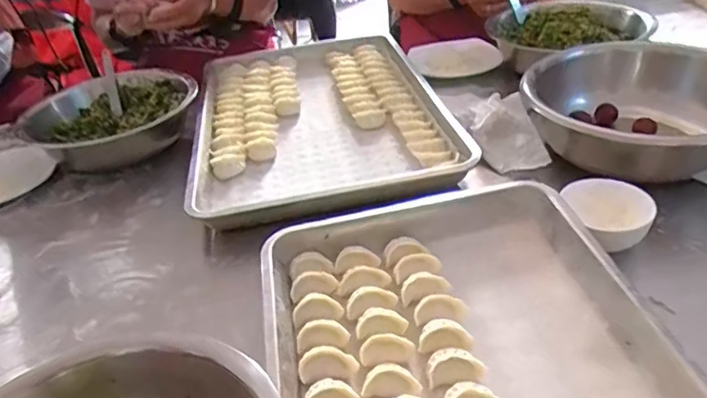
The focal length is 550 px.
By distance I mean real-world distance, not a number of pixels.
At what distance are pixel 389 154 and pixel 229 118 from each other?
297 millimetres

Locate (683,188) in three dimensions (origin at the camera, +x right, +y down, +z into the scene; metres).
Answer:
(0.423, -0.013, 0.702)

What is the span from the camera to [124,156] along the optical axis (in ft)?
2.90

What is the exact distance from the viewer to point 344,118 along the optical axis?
3.114ft

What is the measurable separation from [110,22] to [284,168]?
56.0 cm

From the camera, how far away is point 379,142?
0.86 meters

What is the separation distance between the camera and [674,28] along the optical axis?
113.4 cm

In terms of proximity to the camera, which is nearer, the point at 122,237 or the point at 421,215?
the point at 421,215

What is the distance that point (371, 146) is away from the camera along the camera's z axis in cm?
86.3

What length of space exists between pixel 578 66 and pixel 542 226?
0.31 m

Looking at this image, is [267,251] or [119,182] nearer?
[267,251]

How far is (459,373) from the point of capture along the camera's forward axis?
1.589 ft

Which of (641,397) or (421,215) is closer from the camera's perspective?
(641,397)

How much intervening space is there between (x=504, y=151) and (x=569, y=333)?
1.105ft

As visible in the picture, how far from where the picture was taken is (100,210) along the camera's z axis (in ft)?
2.69

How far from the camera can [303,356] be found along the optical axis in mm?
515

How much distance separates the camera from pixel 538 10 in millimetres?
1081

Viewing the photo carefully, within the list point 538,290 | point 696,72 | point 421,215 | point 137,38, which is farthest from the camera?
point 137,38

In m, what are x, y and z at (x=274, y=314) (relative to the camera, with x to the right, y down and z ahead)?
(-0.077, 0.112, 0.533)

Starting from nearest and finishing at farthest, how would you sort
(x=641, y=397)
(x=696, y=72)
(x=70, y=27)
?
(x=641, y=397) < (x=696, y=72) < (x=70, y=27)

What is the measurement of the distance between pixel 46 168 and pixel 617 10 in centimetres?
102.5

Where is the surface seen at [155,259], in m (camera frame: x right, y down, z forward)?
(-0.248, 0.075, 0.686)

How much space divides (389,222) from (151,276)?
29.3 centimetres
